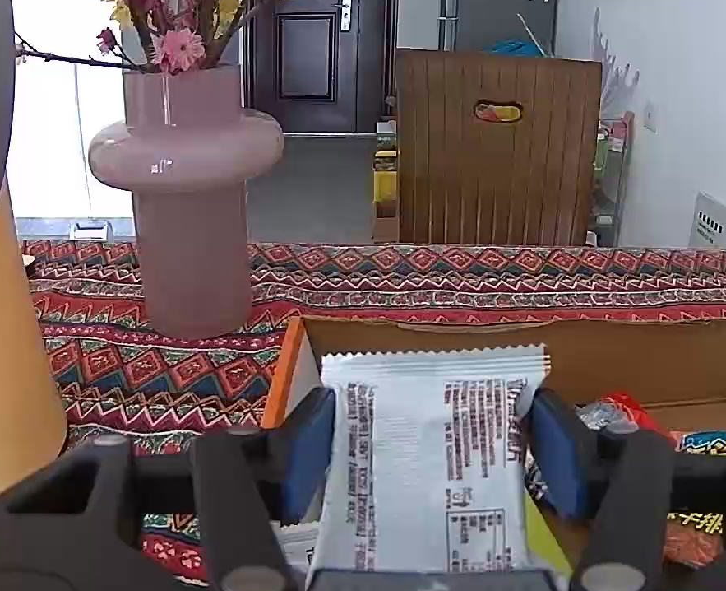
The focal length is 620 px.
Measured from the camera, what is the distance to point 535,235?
1178 millimetres

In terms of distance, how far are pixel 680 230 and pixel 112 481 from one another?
5.748ft

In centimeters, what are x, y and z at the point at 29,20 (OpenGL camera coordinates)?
(-155.8, 119.2, -229.6)

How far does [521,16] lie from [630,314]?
2661 mm

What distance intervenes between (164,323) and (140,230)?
7.4cm

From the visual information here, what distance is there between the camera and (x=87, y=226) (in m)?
2.695

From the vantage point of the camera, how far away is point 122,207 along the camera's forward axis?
2724mm

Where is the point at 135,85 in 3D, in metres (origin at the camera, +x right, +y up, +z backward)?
(-0.164, 0.144, -0.395)

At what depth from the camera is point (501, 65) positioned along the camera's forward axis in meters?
1.088

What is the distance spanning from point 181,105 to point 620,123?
183.5 centimetres

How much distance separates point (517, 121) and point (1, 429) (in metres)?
1.031

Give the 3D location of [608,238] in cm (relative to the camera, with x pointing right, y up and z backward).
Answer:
(87.3, 19.8, -206.2)

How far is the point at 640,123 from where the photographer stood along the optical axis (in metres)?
1.814

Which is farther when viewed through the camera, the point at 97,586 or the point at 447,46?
the point at 447,46

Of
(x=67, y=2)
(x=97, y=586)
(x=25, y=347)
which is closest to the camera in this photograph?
(x=97, y=586)

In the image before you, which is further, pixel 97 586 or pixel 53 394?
pixel 53 394

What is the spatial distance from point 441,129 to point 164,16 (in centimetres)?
82.1

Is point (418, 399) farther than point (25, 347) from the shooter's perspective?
No

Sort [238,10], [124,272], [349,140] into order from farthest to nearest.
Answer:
[349,140], [124,272], [238,10]

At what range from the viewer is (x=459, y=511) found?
12.1 centimetres

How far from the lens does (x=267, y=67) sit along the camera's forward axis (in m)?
4.517

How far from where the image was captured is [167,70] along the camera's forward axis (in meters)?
0.357

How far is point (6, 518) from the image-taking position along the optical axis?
6.7 centimetres
